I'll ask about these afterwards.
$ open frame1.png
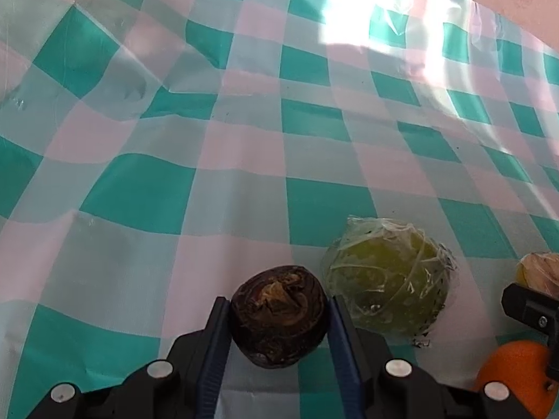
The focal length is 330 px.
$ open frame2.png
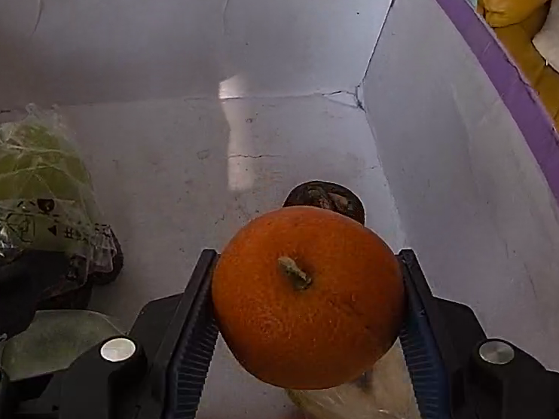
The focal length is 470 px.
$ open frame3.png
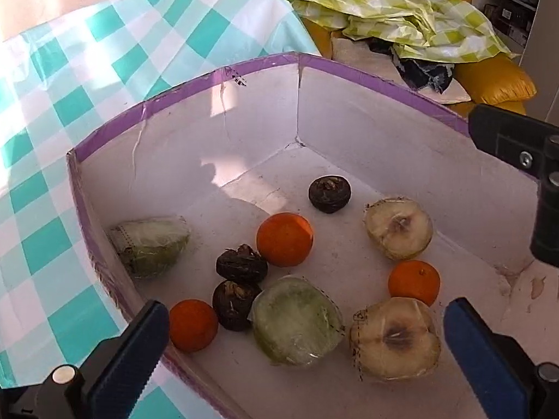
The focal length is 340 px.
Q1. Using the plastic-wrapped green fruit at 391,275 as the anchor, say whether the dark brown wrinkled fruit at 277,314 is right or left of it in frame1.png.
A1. Left

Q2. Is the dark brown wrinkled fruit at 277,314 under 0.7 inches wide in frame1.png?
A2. No

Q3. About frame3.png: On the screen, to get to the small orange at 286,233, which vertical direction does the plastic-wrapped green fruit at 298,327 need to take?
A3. Up

